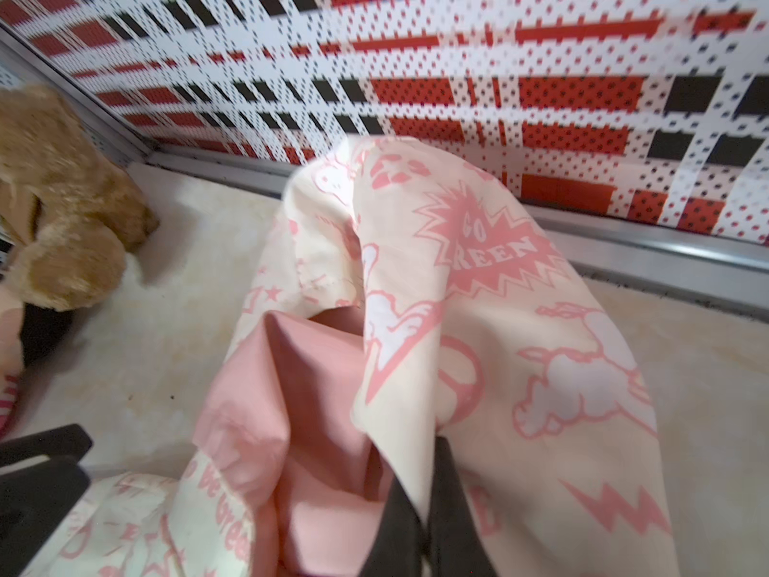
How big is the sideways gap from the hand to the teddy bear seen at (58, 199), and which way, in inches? I'd say 13.8 in left.
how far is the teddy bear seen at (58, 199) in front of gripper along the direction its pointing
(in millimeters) Approximately 244 mm.
